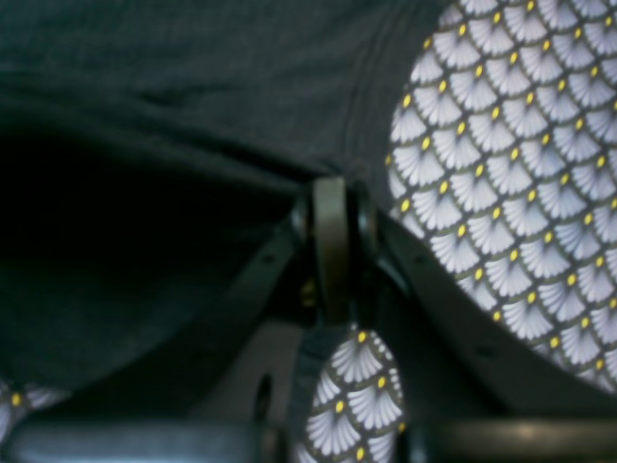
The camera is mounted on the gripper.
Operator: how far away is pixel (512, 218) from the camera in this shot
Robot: Approximately 213mm
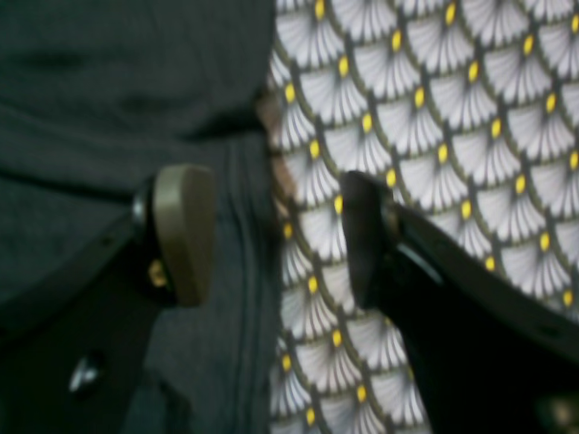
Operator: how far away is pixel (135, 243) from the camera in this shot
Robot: Approximately 78mm
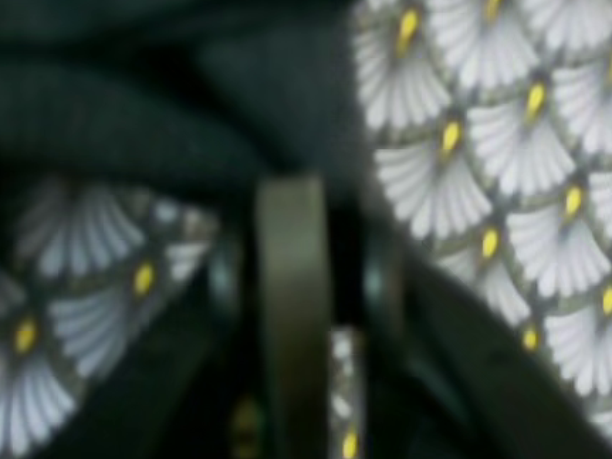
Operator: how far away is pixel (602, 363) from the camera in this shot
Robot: Approximately 206mm
